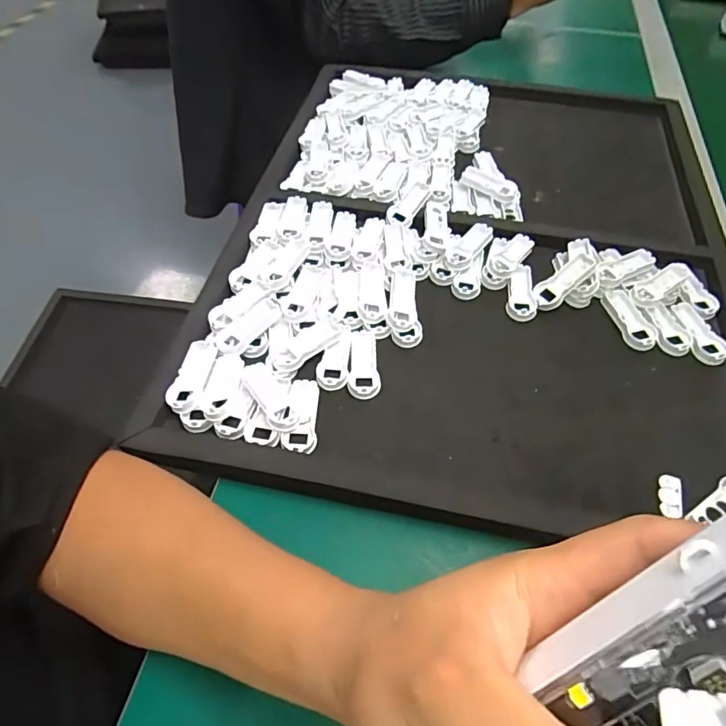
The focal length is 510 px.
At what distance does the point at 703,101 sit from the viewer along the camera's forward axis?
842 millimetres

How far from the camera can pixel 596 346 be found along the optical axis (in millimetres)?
394

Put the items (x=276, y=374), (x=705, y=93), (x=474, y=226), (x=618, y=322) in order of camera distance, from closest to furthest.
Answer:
(x=276, y=374) < (x=618, y=322) < (x=474, y=226) < (x=705, y=93)

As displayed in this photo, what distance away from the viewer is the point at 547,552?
17.0cm

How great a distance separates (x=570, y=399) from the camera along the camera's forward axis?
366mm

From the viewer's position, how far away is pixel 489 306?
41.6 centimetres

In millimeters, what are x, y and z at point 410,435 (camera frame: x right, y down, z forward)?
(32, 48, 340)

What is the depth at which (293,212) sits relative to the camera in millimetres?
465

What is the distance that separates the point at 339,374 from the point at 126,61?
2171mm

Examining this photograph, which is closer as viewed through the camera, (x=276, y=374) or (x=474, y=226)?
(x=276, y=374)

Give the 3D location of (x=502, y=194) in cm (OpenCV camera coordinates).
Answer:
(13.3, -16.2, 48.4)

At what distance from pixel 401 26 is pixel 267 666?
2.148 ft

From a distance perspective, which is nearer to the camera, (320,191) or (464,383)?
(464,383)

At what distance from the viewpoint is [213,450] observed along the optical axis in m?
0.323

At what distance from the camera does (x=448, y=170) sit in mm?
502

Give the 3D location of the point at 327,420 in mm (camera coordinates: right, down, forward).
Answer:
(-25, 40, 352)

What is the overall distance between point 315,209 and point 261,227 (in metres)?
0.052

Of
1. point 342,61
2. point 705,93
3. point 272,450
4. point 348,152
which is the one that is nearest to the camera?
point 272,450

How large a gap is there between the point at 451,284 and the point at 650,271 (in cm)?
16.4

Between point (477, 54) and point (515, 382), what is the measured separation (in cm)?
63.6

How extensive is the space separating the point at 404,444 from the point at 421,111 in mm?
398

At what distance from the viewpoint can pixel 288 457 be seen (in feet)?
1.060

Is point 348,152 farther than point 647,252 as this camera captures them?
Yes
